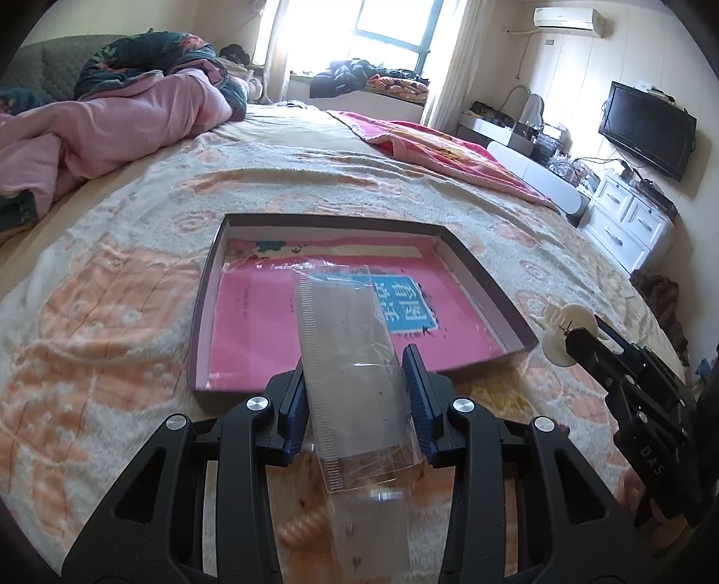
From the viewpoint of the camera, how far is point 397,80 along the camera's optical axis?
2221mm

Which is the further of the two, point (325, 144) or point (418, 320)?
point (325, 144)

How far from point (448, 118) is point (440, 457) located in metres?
3.09

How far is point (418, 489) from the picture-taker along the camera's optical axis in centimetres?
14.5

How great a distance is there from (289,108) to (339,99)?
4.031 feet

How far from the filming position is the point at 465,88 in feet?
7.18

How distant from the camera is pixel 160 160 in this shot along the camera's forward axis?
0.48m

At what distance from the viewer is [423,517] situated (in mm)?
129

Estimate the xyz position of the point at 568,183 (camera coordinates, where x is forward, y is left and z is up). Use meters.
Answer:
(1.504, -1.552, 0.763)

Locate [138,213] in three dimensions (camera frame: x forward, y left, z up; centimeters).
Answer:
(31.9, 34.2, 11.3)

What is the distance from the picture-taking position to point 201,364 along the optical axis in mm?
166

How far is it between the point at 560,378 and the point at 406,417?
0.27 meters

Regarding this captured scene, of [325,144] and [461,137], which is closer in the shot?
[325,144]

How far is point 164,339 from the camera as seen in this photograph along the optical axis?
0.19 metres

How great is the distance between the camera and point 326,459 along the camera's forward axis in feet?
0.31

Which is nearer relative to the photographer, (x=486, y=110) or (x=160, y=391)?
(x=160, y=391)

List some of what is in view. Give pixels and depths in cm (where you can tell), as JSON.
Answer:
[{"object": "rumpled quilt", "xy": [112, 121]}, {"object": "bed", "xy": [134, 292], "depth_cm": 22.3}, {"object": "clear bag", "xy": [354, 360]}, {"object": "open tray", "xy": [476, 265], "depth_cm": 32.8}]

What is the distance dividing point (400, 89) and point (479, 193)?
230.7 cm
